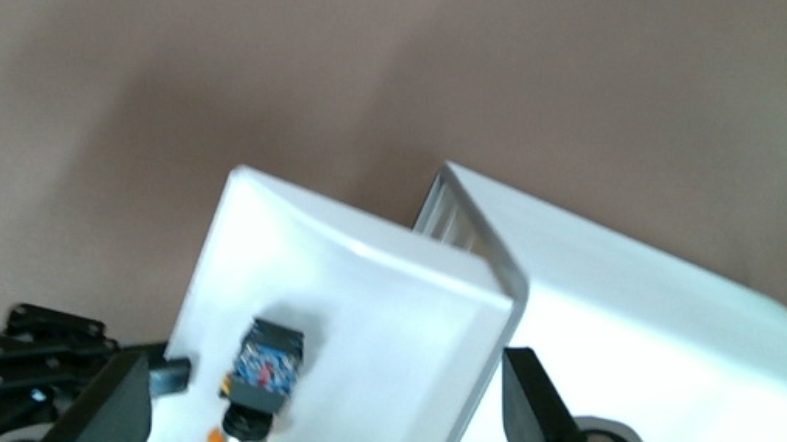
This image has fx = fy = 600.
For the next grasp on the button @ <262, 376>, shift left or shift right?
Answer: left
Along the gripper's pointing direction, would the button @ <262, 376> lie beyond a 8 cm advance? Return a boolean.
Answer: true
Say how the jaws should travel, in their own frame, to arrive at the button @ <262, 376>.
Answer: left: 4.6 cm, down: 9.1 cm and forward: 16.2 cm
